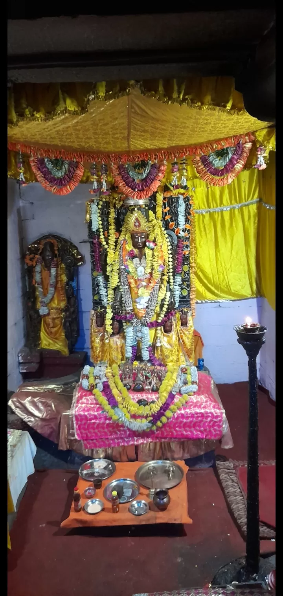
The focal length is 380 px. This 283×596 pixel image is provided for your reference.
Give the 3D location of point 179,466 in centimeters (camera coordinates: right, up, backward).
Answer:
(34, -148, -331)

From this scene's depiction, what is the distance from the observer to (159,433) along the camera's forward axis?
3.50m

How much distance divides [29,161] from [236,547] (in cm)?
327

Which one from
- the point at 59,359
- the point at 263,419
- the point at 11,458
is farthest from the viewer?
the point at 59,359

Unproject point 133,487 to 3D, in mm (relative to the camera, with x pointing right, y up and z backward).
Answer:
(-66, -1557, -3098)

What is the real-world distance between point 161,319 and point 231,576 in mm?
2472

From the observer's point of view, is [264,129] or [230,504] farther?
[230,504]

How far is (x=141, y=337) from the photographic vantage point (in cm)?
427

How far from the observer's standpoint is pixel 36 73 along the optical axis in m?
1.16

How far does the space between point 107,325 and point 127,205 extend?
1.35 meters

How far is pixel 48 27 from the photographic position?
1015 millimetres

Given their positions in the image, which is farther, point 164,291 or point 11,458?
point 164,291

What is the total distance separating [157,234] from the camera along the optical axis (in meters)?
4.14

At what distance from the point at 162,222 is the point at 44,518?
3.05 meters

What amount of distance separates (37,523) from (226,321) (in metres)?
3.42

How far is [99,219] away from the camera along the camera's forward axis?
4.21 metres

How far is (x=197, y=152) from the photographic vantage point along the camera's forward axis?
9.19 feet

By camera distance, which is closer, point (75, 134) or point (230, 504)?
point (75, 134)

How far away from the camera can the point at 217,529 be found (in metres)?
2.91

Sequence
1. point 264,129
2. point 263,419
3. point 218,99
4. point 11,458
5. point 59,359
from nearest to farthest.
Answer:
point 218,99 < point 264,129 < point 11,458 < point 263,419 < point 59,359

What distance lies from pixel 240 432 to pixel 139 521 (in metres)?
1.74

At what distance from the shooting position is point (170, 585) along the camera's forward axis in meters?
2.45

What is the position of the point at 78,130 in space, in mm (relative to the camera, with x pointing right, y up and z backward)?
(-416, 1110, -2504)
